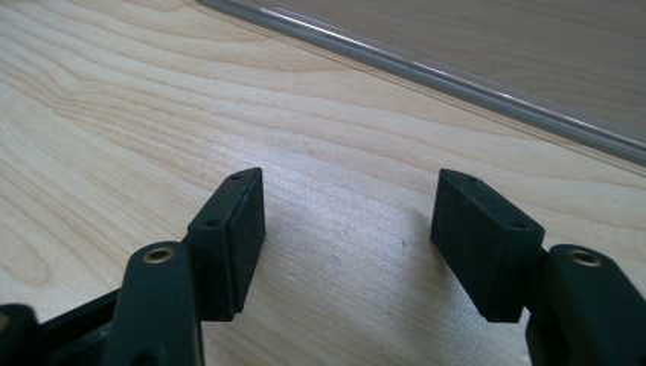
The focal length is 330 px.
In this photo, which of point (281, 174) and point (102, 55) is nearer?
point (281, 174)

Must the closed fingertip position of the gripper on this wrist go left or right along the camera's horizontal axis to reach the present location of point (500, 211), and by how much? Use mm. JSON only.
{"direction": "right", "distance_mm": 30}

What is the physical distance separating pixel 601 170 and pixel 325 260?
0.108 m

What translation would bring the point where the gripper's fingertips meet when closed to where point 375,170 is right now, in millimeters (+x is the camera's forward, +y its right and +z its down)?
(9, 11, -11)

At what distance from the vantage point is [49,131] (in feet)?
0.423

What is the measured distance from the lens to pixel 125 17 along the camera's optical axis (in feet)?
0.536

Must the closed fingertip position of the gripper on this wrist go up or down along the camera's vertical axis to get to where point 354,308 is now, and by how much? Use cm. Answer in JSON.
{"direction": "down", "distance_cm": 3.1}

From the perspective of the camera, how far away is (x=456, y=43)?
0.511ft

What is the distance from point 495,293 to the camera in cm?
7.0

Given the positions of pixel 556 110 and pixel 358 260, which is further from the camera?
pixel 556 110

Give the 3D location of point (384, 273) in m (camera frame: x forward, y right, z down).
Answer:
(0.103, 0.019, 0.028)

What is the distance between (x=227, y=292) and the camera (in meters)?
0.068

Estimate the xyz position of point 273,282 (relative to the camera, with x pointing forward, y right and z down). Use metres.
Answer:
(0.101, -0.015, 0.031)

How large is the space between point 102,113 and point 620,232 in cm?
19.6

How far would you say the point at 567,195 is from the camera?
117 mm

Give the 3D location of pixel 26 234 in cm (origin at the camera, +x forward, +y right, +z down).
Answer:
(10.8, -9.7, 1.7)

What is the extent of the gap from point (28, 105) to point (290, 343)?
0.142 metres

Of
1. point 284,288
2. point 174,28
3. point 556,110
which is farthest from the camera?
point 174,28

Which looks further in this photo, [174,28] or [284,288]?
[174,28]

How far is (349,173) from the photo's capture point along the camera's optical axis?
0.121 m

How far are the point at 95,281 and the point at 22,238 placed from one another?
0.103 ft

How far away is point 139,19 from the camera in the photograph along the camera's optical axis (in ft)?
0.535

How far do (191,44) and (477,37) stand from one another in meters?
0.136

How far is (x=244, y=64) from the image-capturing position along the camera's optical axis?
14.7 centimetres

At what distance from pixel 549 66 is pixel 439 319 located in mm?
128

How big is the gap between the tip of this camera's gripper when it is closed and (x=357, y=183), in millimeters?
9

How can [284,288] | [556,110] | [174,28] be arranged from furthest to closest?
[174,28]
[556,110]
[284,288]
